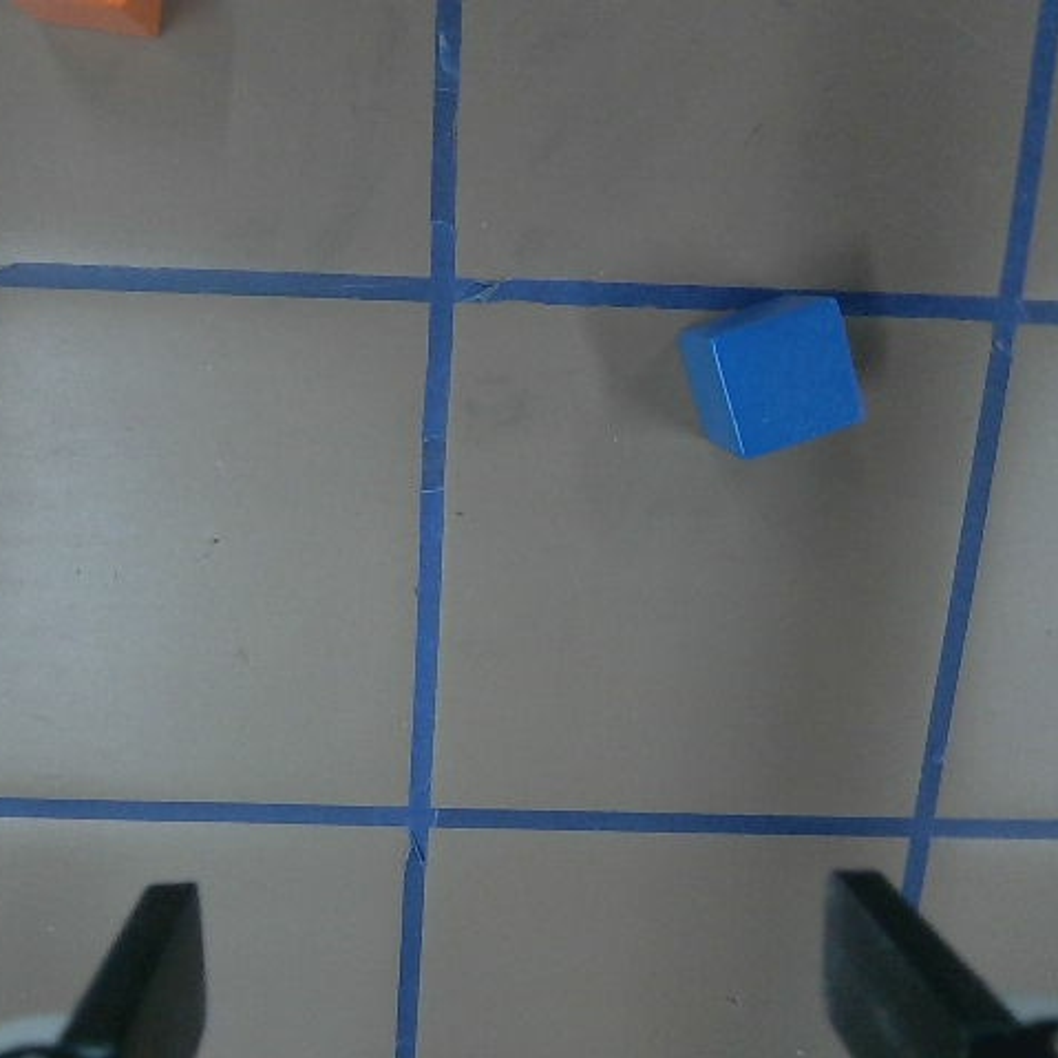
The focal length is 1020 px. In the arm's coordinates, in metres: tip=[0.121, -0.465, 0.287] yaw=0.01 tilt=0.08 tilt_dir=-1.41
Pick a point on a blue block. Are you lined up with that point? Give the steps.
Blue block: pixel (771, 376)
Where the gripper would land: (452, 549)
Offset right in the picture ≈ 0.119 m
Offset up in the picture ≈ 0.075 m
Picture right, in the arm's axes = (cos(yaw), sin(yaw)) = (cos(0.01), sin(0.01)) = (1.000, 0.010)
Picture up, in the arm's axes = (-sin(yaw), cos(yaw)) = (-0.010, 1.000)
Move = offset right × picture right + offset up × picture up = 0.119 × (1.000, 0.010) + 0.075 × (-0.010, 1.000) = (0.118, 0.076) m
New position = tip + move = (0.121, -0.465) + (0.118, 0.076) = (0.239, -0.389) m
Distance to move = √(0.118² + 0.076²) = 0.140 m
Lined up (within 0.02 m)? 0.140 ≥ 0.02, so no
